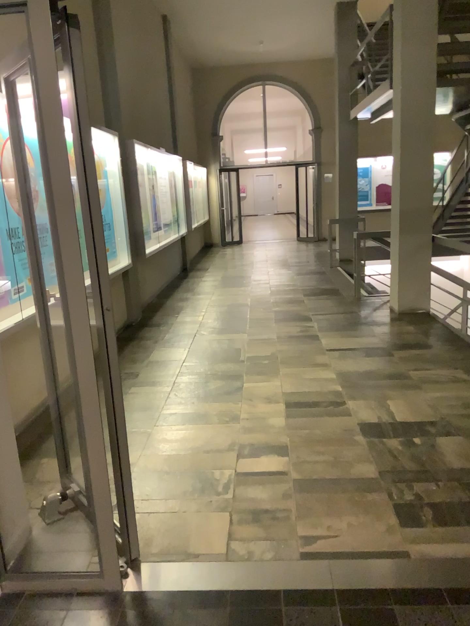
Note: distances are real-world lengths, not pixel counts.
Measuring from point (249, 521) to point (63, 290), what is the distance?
1376 mm

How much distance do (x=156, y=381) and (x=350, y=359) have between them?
1.69 metres

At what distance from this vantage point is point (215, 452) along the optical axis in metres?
3.06

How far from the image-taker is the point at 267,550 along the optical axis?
217 cm

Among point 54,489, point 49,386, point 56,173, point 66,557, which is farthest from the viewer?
point 54,489

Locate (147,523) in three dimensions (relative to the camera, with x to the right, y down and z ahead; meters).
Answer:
(-0.41, 1.01, 2.41)

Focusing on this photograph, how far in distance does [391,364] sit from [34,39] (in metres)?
3.64

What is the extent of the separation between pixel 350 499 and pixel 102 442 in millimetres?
1265

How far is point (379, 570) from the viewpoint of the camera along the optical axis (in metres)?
2.04

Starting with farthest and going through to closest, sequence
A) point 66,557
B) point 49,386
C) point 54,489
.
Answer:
point 54,489 > point 66,557 > point 49,386

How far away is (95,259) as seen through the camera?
1.89m

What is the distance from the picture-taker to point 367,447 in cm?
300

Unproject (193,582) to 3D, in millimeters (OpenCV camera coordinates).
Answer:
(-158, 1073, 2012)

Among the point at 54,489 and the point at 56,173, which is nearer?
the point at 56,173

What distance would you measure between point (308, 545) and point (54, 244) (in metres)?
1.59

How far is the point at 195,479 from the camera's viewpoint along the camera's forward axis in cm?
278

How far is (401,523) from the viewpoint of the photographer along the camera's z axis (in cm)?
231

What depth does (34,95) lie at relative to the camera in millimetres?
1640

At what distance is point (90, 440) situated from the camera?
75.3 inches

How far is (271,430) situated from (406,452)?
82 centimetres

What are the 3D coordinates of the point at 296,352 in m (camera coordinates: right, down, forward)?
(0.58, 0.43, 4.80)
